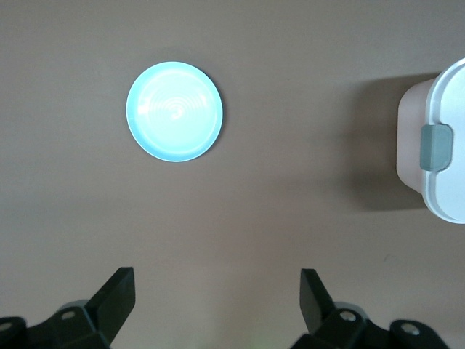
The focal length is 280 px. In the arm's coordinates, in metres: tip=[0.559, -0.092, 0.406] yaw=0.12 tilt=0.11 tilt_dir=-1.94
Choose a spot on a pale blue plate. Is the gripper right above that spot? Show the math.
Pale blue plate: pixel (174, 110)
Where the gripper would land: (239, 171)
Offset right in the image ≈ -0.123 m
Offset up in the image ≈ 0.121 m
Image right, in the arm's axes = (cos(yaw), sin(yaw)) = (cos(0.12), sin(0.12)) = (0.993, 0.120)
Image up, in the arm's axes = (-sin(yaw), cos(yaw)) = (-0.120, 0.993)
Move = offset right × image right + offset up × image up = -0.123 × (0.993, 0.120) + 0.121 × (-0.120, 0.993) = (-0.137, 0.105) m
New position = tip + move = (0.559, -0.092) + (-0.137, 0.105) = (0.422, 0.013) m
Length of the move = √((-0.137)² + 0.105²) = 0.173 m
Lined up (within 0.02 m)? 0.173 ≥ 0.02, so no
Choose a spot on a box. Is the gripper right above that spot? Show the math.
Box: pixel (446, 145)
Where the gripper would land: (239, 171)
Offset right in the image ≈ 0.292 m
Offset up in the image ≈ 0.058 m
Image right, in the arm's axes = (cos(yaw), sin(yaw)) = (cos(0.12), sin(0.12)) = (0.993, 0.120)
Image up, in the arm's axes = (-sin(yaw), cos(yaw)) = (-0.120, 0.993)
Move = offset right × image right + offset up × image up = 0.292 × (0.993, 0.120) + 0.058 × (-0.120, 0.993) = (0.283, 0.093) m
New position = tip + move = (0.559, -0.092) + (0.283, 0.093) = (0.842, 0.001) m
Length of the move = √(0.283² + 0.093²) = 0.298 m
Lined up (within 0.02 m)? 0.298 ≥ 0.02, so no
